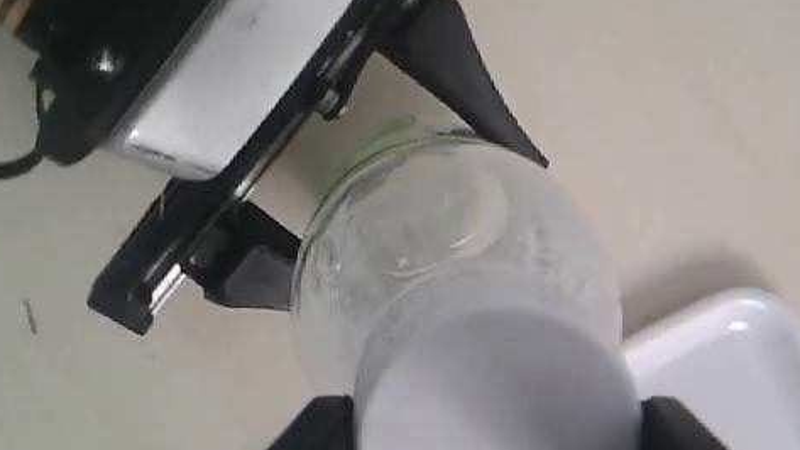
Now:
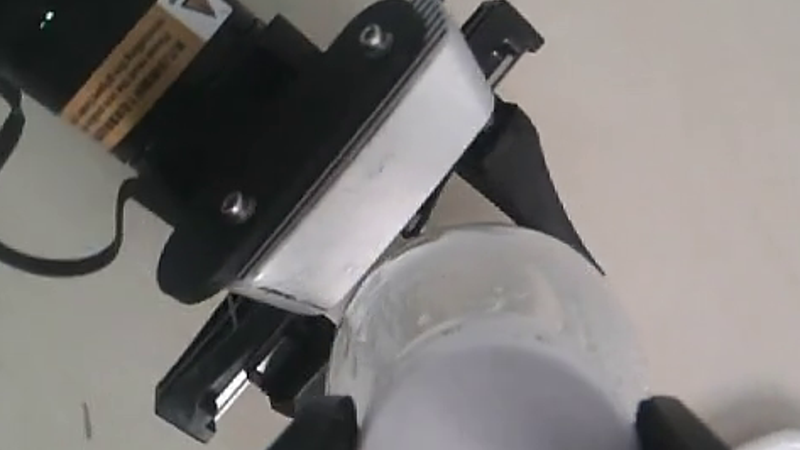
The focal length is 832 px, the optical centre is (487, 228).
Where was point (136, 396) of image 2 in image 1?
[76, 294]
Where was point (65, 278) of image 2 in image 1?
out of view
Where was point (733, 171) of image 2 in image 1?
[673, 34]
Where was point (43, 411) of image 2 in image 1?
out of view
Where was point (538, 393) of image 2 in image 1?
moved
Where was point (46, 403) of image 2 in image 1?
out of view
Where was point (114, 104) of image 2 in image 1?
out of view
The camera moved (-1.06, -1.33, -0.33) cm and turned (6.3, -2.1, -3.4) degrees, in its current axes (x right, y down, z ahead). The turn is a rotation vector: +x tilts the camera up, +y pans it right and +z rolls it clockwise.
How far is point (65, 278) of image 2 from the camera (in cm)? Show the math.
Same point in image 1: out of view, so can't triangulate
Depth by eye ≈ 31.9 cm
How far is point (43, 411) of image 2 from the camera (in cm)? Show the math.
Same point in image 1: out of view, so can't triangulate
Depth by eye ≈ 31.1 cm
